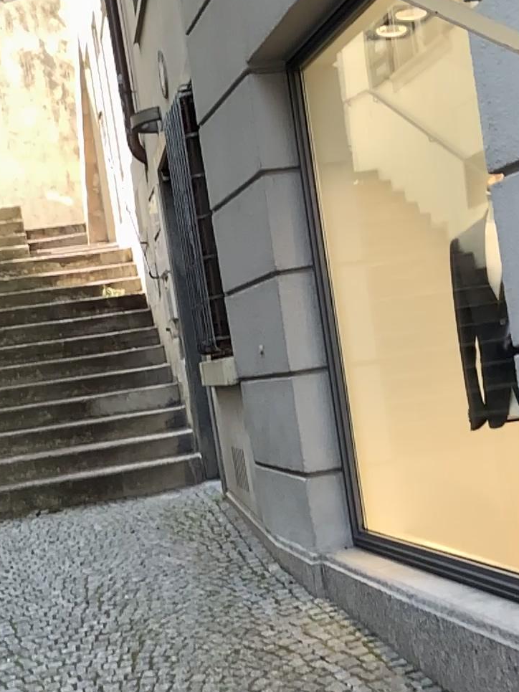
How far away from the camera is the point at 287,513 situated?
4.93 m

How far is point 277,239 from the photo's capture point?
4547mm

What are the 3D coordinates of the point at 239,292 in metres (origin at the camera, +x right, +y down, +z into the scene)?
(-0.09, -0.22, 4.77)

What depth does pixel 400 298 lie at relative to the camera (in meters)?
4.64

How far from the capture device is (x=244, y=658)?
12.8 feet

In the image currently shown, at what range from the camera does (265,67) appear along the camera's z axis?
173 inches

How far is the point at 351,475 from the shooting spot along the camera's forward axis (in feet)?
14.9

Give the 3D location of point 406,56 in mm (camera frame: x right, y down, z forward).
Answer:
(577, -1146, 4604)

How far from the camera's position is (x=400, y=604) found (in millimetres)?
3635

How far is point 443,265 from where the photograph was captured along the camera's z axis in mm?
4710

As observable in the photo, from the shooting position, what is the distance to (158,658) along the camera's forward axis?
402cm
